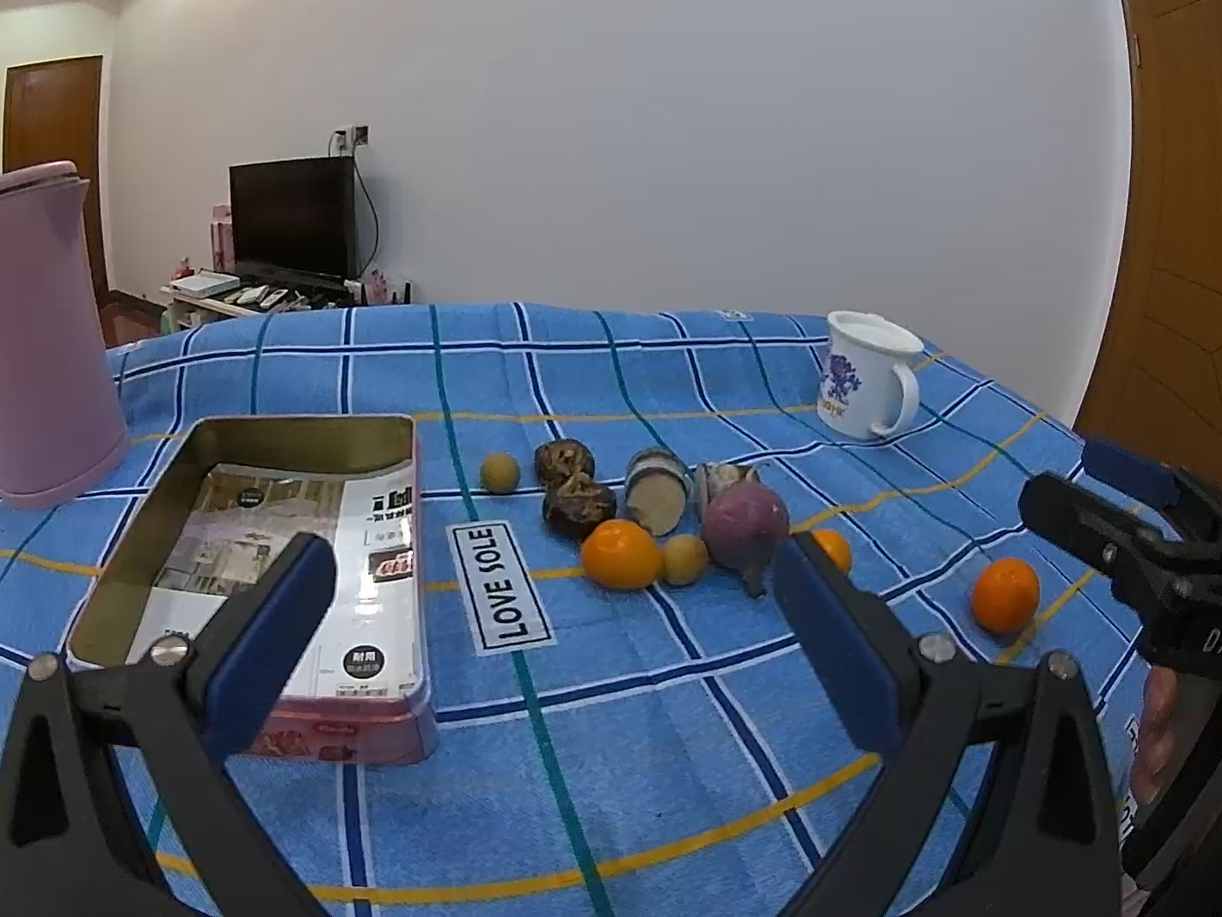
To keep a tool well away from the mug, on which side of the orange located at <621, 553> should it wait, right or left in the image?
left
If a robot asked for the item further left, in the camera's view, chose wrongly, which did it take, the orange located at <621, 553> or the mug?
the mug
If you ran a tape measure from the lens to each object, which of the mug or the orange located at <621, 553> would give the larger reading?
the mug
Suppose both were swapped for identical balls at the same spots. Which ball would appear tinier, the mug or the orange located at <621, 553>?
the mug
